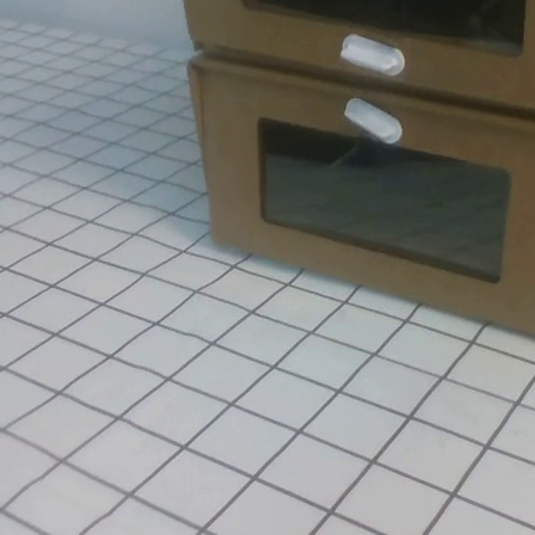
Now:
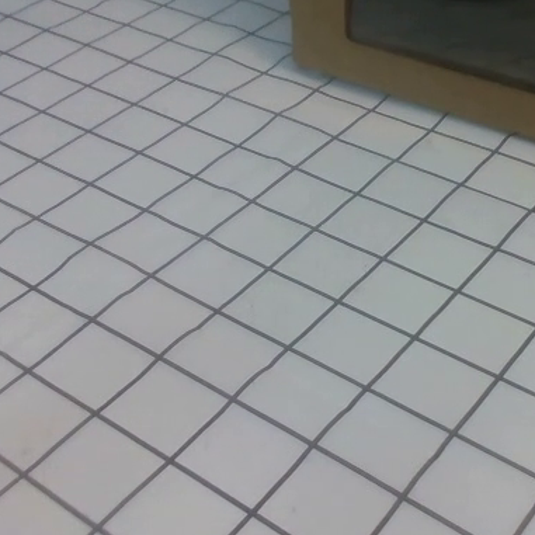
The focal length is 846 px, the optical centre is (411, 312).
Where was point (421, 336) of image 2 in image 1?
[337, 510]
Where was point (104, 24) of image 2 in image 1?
[24, 207]
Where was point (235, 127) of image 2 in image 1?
[153, 305]
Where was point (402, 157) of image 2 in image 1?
[317, 330]
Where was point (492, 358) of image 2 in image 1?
[407, 530]
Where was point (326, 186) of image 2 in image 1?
[243, 360]
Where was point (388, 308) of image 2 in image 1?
[304, 482]
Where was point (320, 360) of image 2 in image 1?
out of view
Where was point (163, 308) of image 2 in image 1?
[74, 494]
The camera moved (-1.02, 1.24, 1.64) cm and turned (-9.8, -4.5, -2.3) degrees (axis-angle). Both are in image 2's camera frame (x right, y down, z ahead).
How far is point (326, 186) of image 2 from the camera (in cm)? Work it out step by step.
Match in image 1: (243, 360)
Lens distortion: small
With the camera's turn undone = (243, 360) rotated by (9.8, 4.5, 2.3) degrees = (312, 210)
Disparity in y = 210 - 186 = 24 px
Pixels from centre = 210 - 312 = -102 px
Depth = (focal length * move down - pixels from centre * move ahead) / disparity = (846 * 1.24 - (-102) * 1.64) / 24 = (1049.04 - (-167.28)) / 24 = 1216.32 / 24 = 50.7 cm
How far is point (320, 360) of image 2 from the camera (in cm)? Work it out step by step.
Match in image 1: out of view, so can't triangulate
Depth by eye ≈ 40.7 cm
